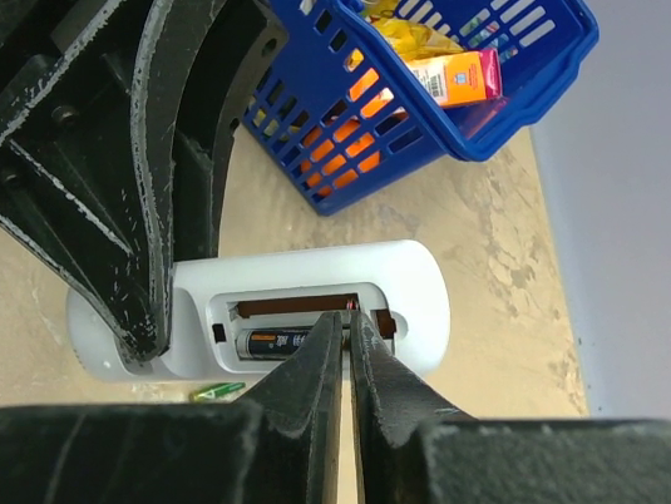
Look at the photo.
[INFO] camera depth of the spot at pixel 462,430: 33 millimetres
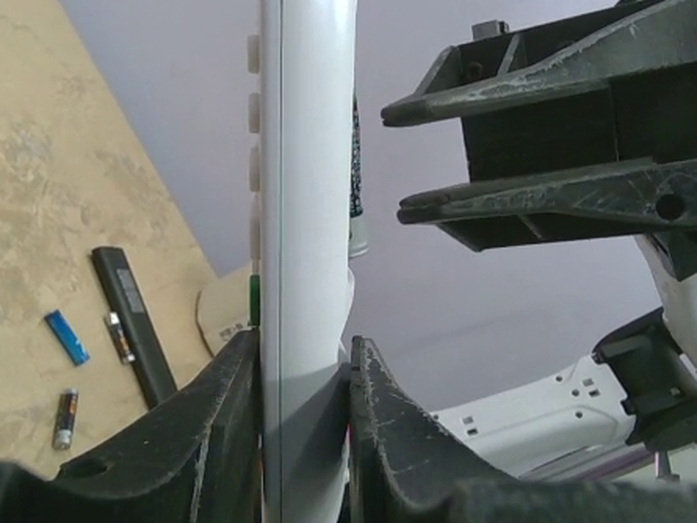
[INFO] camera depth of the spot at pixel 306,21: 104 millimetres
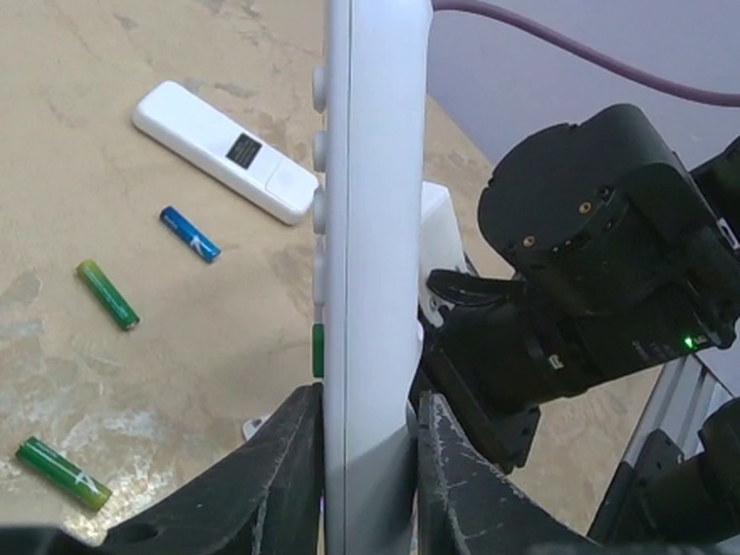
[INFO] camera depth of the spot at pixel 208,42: 571 millimetres
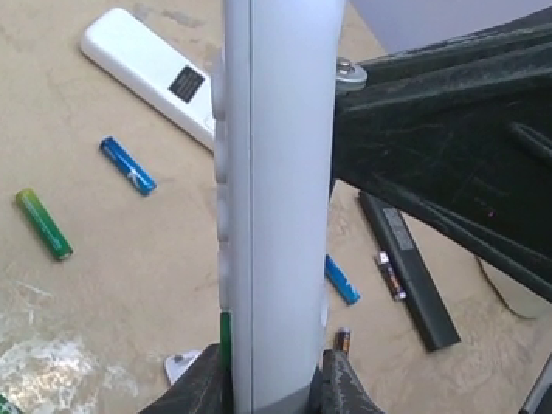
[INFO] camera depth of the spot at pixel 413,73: 114 millimetres
